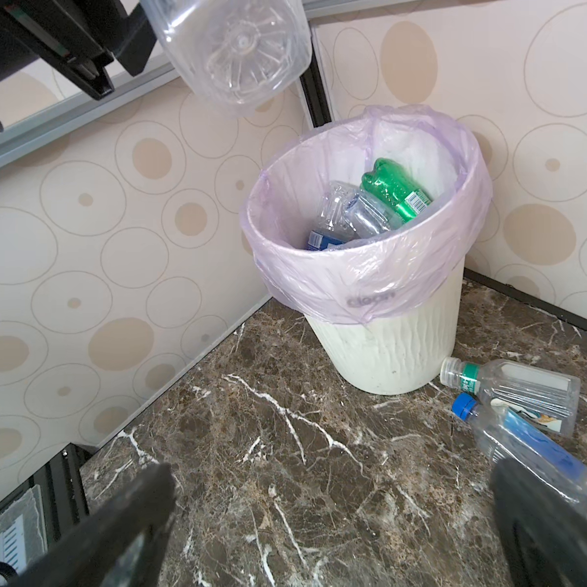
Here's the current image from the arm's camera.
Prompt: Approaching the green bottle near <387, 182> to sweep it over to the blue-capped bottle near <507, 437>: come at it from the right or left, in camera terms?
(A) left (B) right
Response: A

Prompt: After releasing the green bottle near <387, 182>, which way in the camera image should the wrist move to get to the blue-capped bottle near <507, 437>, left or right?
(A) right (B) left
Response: A

